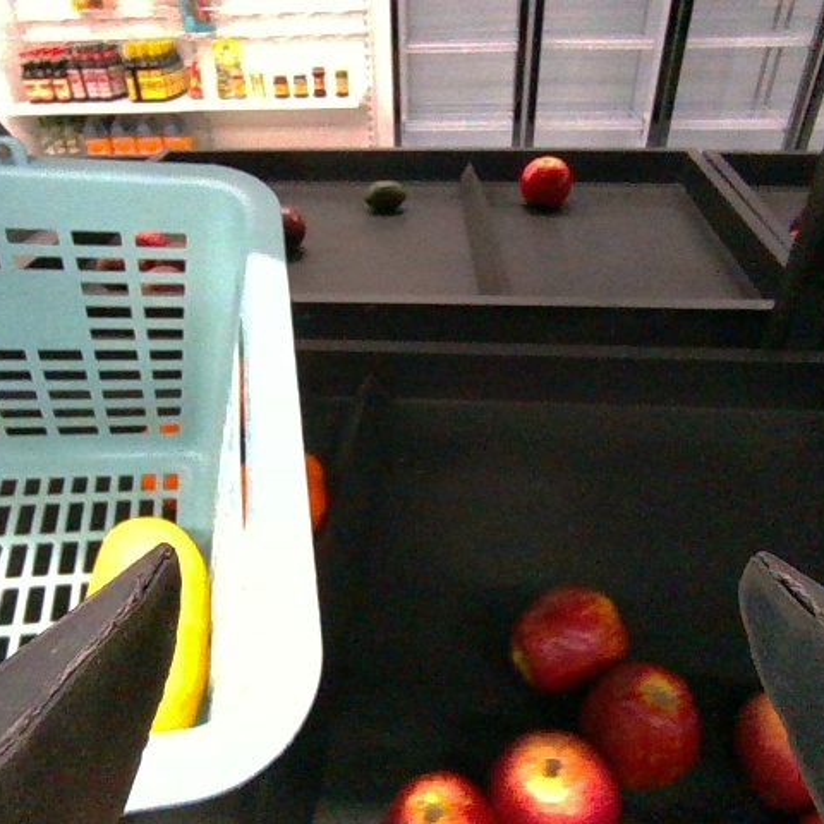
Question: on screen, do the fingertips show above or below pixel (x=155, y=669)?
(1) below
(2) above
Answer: 2

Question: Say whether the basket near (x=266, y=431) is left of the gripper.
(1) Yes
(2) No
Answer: 1

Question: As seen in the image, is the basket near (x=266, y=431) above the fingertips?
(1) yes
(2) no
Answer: 1

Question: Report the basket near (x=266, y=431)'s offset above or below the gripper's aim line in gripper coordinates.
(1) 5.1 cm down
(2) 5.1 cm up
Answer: 1

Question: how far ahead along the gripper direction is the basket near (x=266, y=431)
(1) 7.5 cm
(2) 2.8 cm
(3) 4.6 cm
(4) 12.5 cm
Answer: 4

